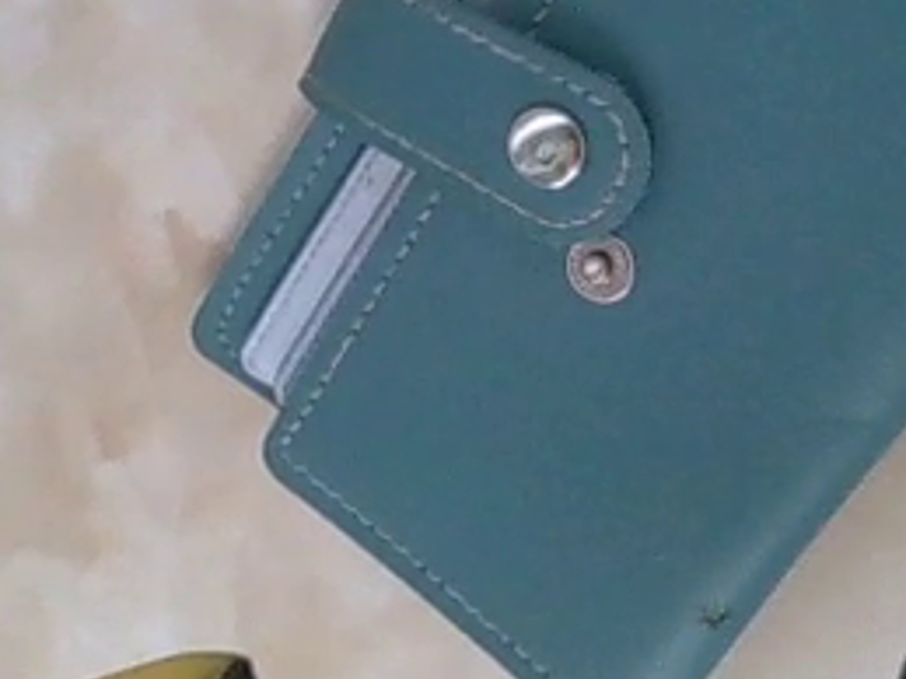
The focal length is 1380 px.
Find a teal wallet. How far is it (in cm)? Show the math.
Pixel: (676, 166)
Edge pixels: (341, 2), (896, 433)
Span in the image = √((896 − 341)² + (433 − 2)²) = 703 px
Actual span ≈ 8.6 cm
Depth = focal length × actual span ÷ span in the image = 1380 × 8.6 ÷ 703 = 16.9 cm
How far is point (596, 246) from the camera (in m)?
0.168
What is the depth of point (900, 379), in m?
0.159
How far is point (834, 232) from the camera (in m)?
0.158
